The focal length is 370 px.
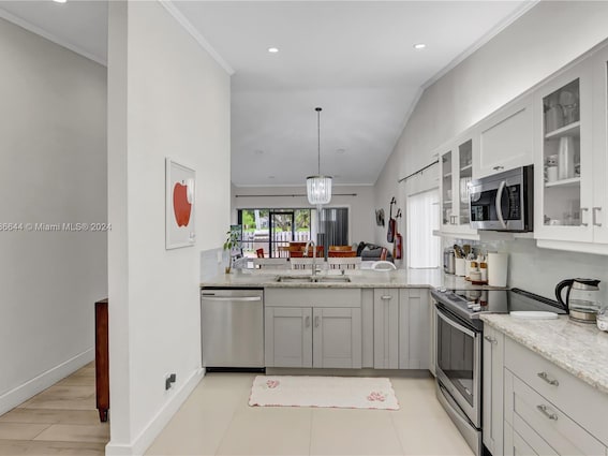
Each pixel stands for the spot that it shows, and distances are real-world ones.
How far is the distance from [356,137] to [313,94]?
2.25 meters

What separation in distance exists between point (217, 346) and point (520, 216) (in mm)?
2657

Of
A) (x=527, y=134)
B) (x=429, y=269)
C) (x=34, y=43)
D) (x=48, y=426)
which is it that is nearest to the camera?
(x=527, y=134)

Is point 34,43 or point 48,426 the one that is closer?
point 48,426

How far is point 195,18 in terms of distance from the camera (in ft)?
9.53

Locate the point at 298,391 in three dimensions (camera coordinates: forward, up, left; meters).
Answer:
(3.04, -1.34, 0.04)

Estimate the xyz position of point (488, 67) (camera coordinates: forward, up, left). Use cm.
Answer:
(306, 136, -156)

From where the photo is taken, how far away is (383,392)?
118 inches

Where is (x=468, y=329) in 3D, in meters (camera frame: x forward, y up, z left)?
(2.21, -0.62, -1.00)

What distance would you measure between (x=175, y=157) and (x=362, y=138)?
5165mm

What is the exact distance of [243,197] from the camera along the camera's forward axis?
1092cm

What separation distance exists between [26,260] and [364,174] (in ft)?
26.2

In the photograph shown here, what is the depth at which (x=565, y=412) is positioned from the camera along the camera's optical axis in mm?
1394

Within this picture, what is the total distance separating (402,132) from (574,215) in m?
5.19

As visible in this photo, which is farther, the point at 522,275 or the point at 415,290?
the point at 415,290

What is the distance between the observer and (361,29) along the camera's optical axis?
3.03 m

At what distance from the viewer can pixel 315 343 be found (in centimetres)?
329

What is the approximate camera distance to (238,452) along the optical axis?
2.27m

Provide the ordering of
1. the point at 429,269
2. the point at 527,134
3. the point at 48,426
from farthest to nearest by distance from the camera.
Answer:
the point at 429,269
the point at 48,426
the point at 527,134

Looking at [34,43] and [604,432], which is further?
[34,43]

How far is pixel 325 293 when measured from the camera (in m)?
3.27

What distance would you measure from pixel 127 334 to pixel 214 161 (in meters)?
2.00

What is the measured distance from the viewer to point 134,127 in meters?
2.26
